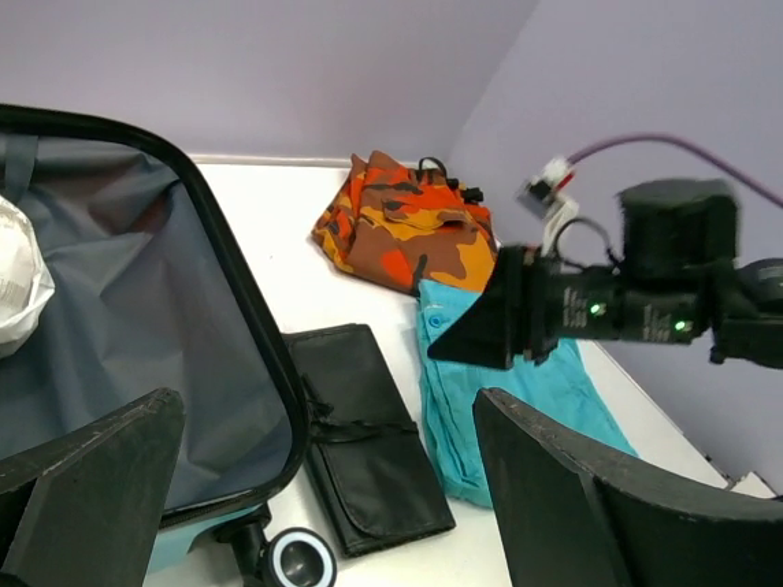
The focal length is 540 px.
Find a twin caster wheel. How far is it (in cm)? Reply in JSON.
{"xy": [288, 571], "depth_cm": 36.8}
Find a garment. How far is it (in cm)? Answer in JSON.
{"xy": [559, 389], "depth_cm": 65.4}
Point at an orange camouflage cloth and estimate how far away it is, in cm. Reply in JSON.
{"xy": [397, 226], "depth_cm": 76.9}
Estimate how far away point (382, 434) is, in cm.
50.6
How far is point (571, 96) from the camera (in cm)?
85.9
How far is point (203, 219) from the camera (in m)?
0.493
